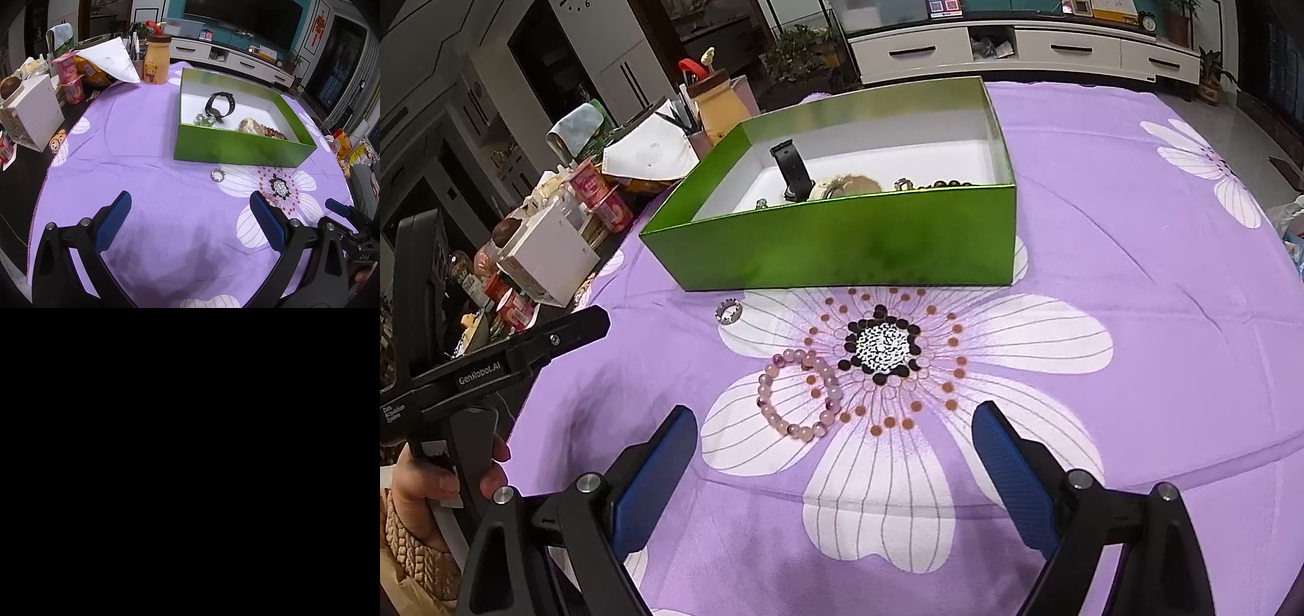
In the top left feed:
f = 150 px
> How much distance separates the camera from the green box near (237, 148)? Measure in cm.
Estimated at 20.5 centimeters.
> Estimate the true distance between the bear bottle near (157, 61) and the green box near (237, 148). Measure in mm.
The distance is about 292 millimeters.
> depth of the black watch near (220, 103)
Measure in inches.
13.8 inches.
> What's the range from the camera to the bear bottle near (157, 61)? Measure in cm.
Somewhere near 31.3 centimeters.
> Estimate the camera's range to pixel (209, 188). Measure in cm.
Somewhere near 20.3 centimeters.
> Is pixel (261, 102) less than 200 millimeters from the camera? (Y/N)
N.
